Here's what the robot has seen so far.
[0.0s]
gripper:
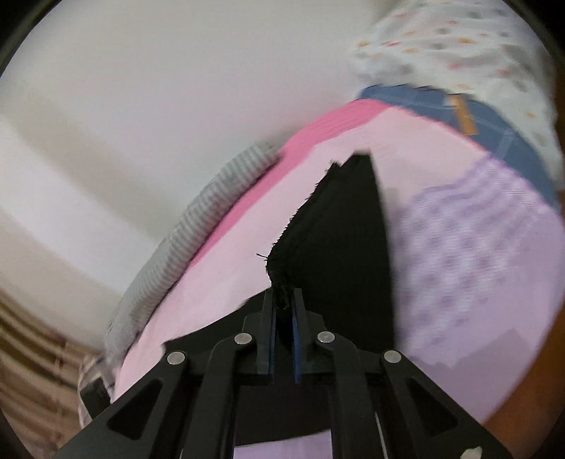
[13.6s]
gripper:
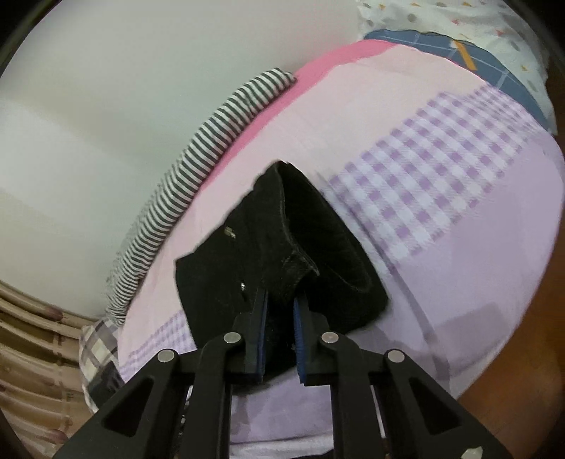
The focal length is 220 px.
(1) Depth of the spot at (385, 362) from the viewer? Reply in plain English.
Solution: In this image, the depth of the spot at (385, 362) is roughly 0.066 m.
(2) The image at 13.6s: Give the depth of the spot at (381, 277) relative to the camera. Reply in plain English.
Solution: The estimated depth of the spot at (381, 277) from the camera is 0.169 m.
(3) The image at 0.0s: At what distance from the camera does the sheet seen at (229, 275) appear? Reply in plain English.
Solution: The distance from the camera to the sheet seen at (229, 275) is 0.365 m.
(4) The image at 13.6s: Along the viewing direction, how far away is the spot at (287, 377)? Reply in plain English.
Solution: From the look of it, the spot at (287, 377) is 0.187 m from the camera.
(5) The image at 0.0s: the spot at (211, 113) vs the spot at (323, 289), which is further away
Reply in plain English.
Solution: Depth comparison of the spot at (211, 113) and the spot at (323, 289): the farther is the spot at (211, 113).
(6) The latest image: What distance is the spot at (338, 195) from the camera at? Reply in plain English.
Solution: Relative to the camera, the spot at (338, 195) sits at a depth of 0.228 m.
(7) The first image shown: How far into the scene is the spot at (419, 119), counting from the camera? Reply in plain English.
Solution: From the lens, the spot at (419, 119) is about 0.294 m away.
